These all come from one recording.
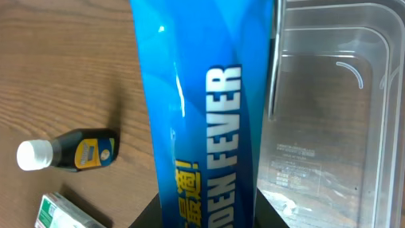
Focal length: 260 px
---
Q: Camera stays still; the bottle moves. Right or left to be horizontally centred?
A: right
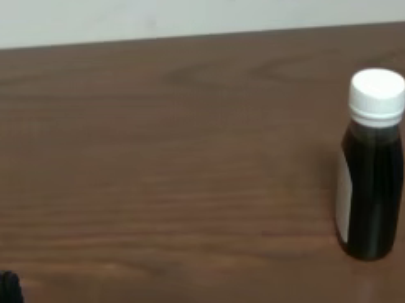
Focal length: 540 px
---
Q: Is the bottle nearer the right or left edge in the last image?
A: right
